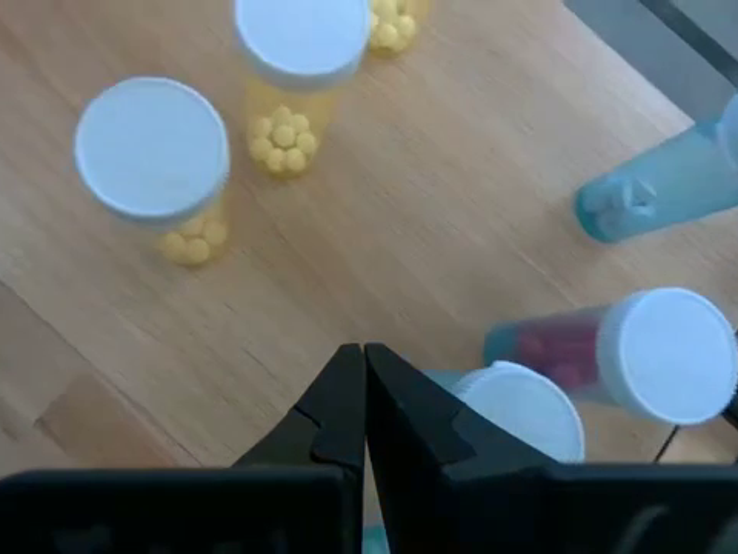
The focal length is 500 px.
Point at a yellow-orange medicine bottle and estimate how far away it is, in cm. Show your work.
Pixel: (152, 148)
Edges: (123, 215), (214, 110)
Size in the image = √((214 - 123)² + (215 - 110)²) = 139 px
Actual size ≈ 2.5 cm
Depth = focal length · actual size / size in the image = 500 · 2.5 / 139 = 9.0 cm
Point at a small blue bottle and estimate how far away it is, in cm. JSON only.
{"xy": [731, 163], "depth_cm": 11.0}
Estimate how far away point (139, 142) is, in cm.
8.6
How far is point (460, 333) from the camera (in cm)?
15.6
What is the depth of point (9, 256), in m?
0.14
